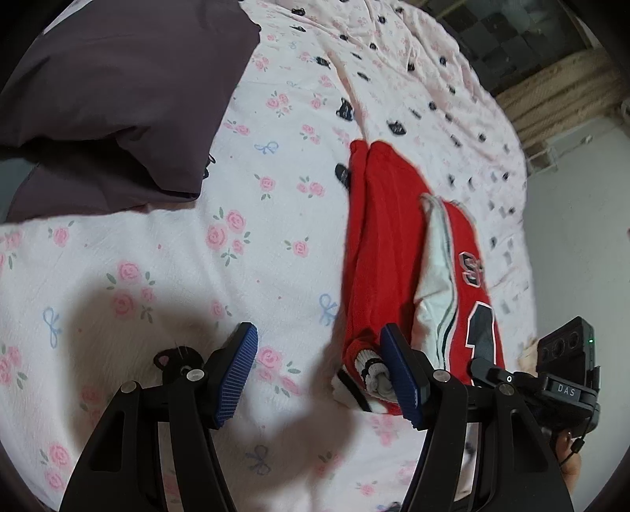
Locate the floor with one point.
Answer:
(583,256)

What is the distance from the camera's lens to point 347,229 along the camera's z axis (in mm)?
169

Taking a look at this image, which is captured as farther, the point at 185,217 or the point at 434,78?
the point at 434,78

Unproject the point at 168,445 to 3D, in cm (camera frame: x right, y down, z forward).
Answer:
(-6.4, 7.7, 6.8)

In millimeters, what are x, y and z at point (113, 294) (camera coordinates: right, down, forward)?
(-87, 12, 76)

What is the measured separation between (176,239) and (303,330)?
7.9cm

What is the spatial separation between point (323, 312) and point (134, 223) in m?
0.11

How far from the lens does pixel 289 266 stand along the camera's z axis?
0.13 m

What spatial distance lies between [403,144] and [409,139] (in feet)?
0.09

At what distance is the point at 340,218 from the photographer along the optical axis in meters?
0.17

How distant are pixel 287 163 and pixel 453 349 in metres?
0.18

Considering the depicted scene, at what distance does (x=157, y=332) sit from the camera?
8.4cm

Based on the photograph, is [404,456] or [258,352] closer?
[258,352]

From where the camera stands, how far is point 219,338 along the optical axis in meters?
0.10

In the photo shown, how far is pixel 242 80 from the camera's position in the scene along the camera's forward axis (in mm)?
163

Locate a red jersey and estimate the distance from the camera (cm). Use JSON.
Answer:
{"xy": [386, 244], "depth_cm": 16.0}

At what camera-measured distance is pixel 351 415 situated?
121 mm

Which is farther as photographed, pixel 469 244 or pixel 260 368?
pixel 469 244

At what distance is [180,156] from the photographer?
85 millimetres

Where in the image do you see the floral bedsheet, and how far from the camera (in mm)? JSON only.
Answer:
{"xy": [197, 256], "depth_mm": 105}

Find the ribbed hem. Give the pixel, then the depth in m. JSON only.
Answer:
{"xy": [370, 370], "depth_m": 0.104}

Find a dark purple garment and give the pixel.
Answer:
(118, 99)
